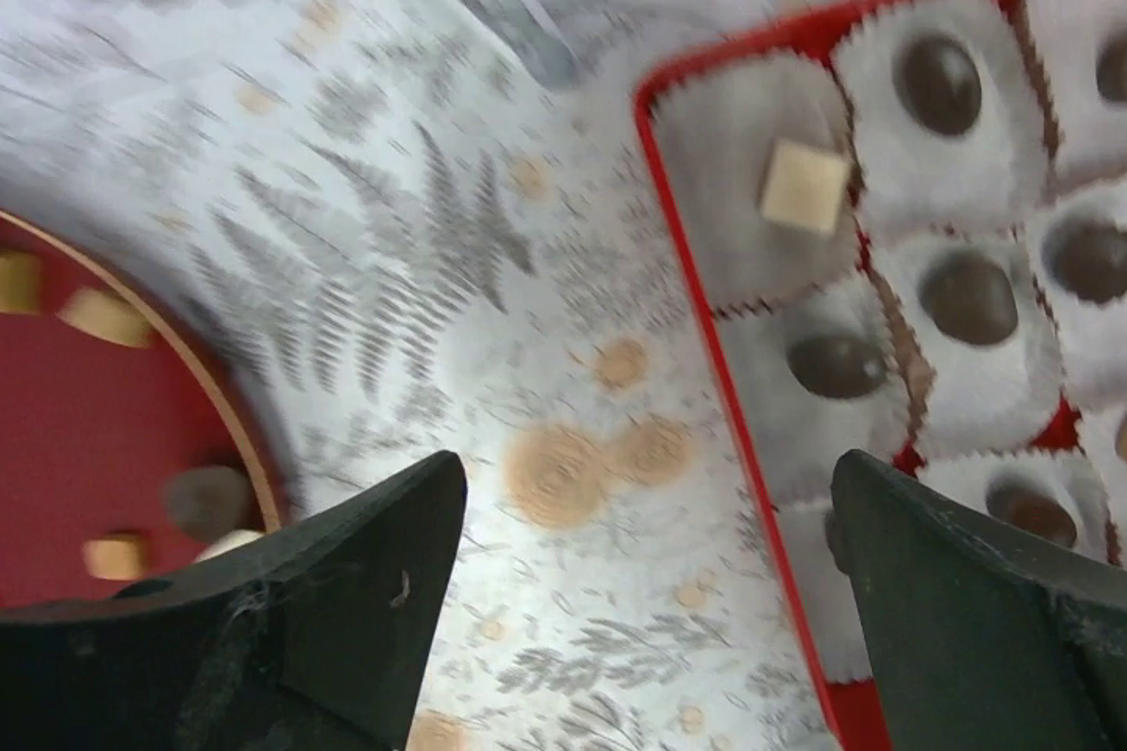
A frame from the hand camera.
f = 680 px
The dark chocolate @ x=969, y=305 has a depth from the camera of 10.0 in.
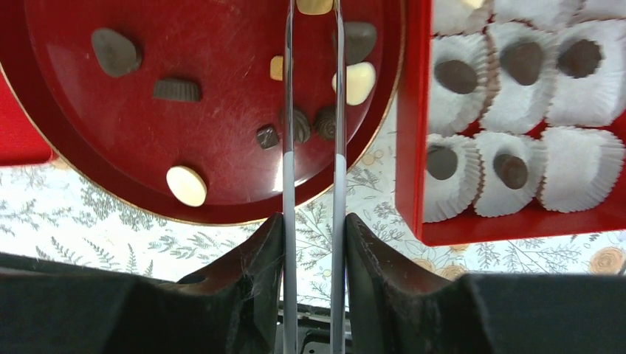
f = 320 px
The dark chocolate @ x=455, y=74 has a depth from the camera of 10.2 in.
